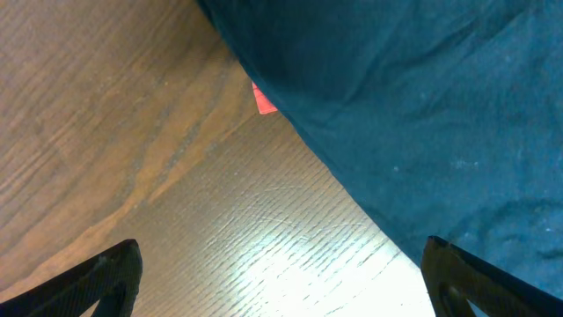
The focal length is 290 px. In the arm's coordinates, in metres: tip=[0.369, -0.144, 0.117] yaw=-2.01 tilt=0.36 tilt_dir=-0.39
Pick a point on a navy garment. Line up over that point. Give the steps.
Navy garment: at (413, 84)
Spot straight below the gripper: (282, 191)
Offset right in the picture ≈ 0.093 m
Offset up in the picture ≈ 0.080 m
Picture right, in the arm's axes = (cos(yaw), sin(yaw)) = (cos(-2.01), sin(-2.01)) = (-0.425, -0.905)
Picture up, in the arm's axes = (-sin(yaw), cos(yaw)) = (0.905, -0.425)
Move = offset right × picture right + offset up × picture up = 0.093 × (-0.425, -0.905) + 0.080 × (0.905, -0.425) = (0.033, -0.118) m
Target = tip + move = (0.369, -0.144) + (0.033, -0.118) = (0.402, -0.262) m
Distance to move = √(0.033² + (-0.118)²) = 0.123 m
Already lined up (within 0.02 m)? 0.123 ≥ 0.02, so no
